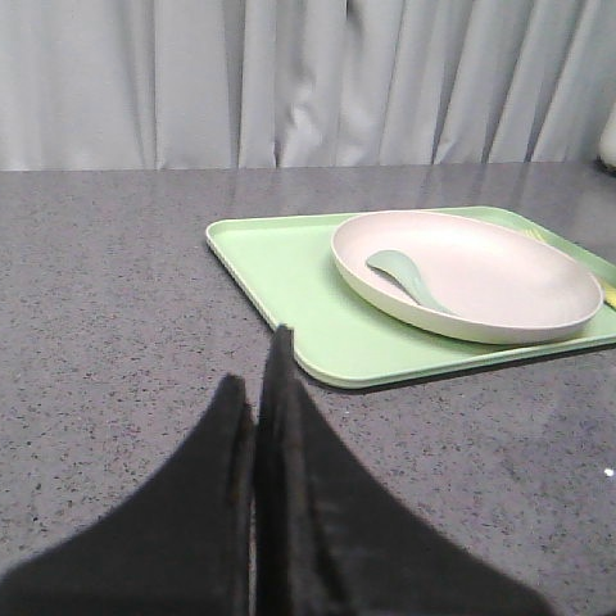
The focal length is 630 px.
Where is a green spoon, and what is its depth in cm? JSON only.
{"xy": [390, 262], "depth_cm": 55.5}
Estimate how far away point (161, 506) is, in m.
0.073
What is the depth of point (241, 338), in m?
0.454
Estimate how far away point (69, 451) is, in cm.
33.7
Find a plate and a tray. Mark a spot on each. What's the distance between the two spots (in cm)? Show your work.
Plate: pixel (511, 289), depth ≈ 56.9 cm
Tray: pixel (350, 347), depth ≈ 45.4 cm
Gap in the image plane ≈ 16.4 cm
Depth gap = 56.9 − 45.4 = 11.5 cm
Total distance = √(gap in the image plane² + depth gap²) = √(16.4² + 11.5²) = 20.0 cm
